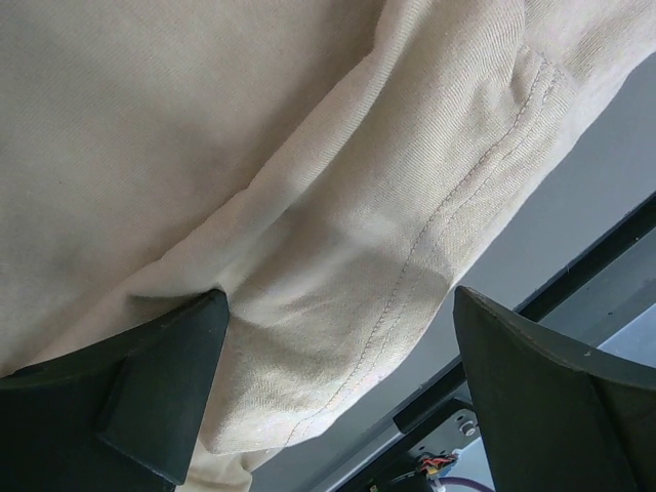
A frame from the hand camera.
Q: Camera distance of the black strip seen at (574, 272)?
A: 280 millimetres.
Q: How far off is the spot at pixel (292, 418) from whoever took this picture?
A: 162 millimetres.
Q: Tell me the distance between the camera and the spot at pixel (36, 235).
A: 110 millimetres.
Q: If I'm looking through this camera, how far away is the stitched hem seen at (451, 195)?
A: 138 millimetres.
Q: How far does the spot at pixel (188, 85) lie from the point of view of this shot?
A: 103 millimetres.
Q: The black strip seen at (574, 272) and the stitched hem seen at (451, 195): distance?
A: 195 millimetres.
